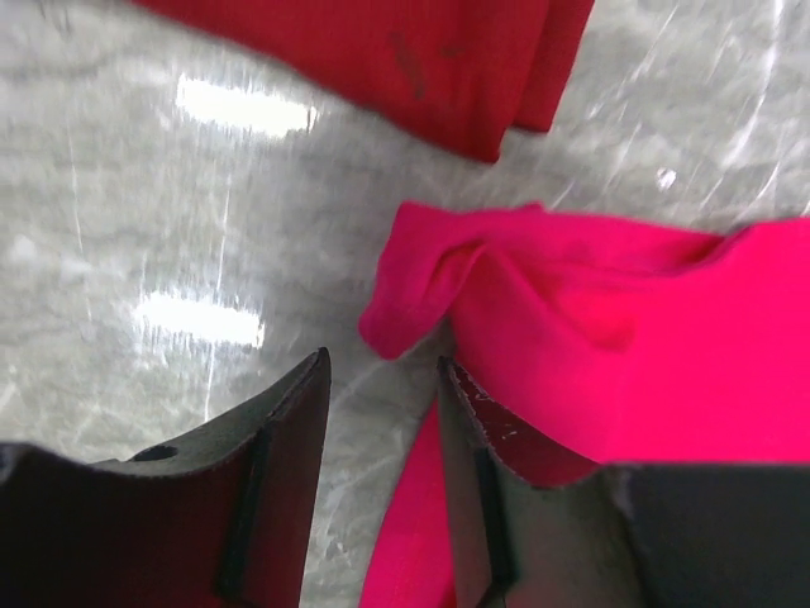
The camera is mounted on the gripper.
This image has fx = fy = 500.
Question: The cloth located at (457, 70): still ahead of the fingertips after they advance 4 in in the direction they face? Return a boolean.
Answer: false

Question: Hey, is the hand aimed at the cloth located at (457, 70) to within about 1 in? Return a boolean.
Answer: false

